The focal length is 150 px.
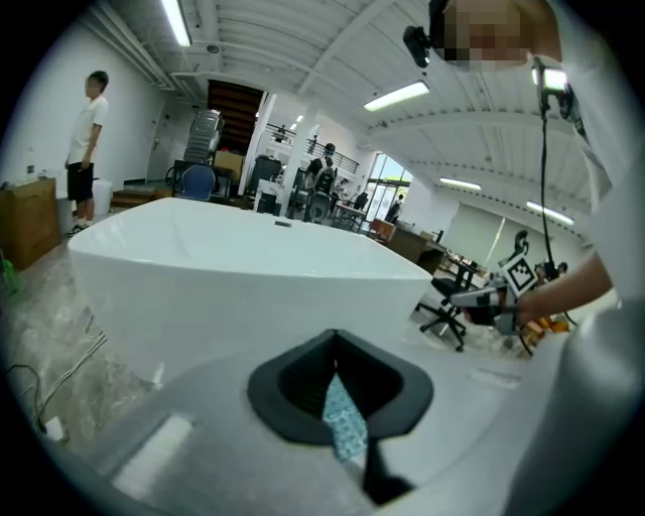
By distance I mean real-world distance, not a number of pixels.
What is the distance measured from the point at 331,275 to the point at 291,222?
672 mm

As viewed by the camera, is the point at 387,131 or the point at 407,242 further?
the point at 387,131

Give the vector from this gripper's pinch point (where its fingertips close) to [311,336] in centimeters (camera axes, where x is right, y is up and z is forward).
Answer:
(-7.3, -23.8, 39.5)

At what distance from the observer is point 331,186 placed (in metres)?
2.547

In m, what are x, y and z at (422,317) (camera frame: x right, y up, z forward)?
(0.975, -0.666, 1.395)

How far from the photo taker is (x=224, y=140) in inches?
118.19

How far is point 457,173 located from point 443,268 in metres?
3.169

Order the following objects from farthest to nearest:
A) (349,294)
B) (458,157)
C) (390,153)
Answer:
(390,153)
(458,157)
(349,294)

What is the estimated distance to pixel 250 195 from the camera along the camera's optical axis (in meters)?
2.909

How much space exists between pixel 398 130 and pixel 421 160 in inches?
71.63

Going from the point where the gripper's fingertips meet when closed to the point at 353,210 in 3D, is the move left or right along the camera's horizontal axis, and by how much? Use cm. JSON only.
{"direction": "right", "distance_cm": 55.4}

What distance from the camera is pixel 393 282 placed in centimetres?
54.7

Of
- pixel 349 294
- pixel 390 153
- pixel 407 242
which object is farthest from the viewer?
pixel 390 153

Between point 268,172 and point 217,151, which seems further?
point 268,172

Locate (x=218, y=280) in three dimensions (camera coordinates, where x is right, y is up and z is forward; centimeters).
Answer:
(-23.0, -5.3, 26.9)

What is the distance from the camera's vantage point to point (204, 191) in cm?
157.9

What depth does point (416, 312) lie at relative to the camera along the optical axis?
1.464 m

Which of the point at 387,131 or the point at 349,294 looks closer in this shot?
the point at 349,294

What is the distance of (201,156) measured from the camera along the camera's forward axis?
6.728ft

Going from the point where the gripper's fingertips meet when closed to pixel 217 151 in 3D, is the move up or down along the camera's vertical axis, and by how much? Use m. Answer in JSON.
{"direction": "up", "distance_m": 1.913}

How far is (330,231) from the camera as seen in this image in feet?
3.539

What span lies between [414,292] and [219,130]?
406.8 centimetres

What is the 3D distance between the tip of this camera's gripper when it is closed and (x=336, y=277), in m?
0.295

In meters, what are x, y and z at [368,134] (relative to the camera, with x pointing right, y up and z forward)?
(0.930, 2.950, 3.090)

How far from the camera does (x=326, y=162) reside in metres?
2.301

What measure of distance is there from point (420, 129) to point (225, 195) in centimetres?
393.9

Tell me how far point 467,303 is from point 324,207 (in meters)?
2.587
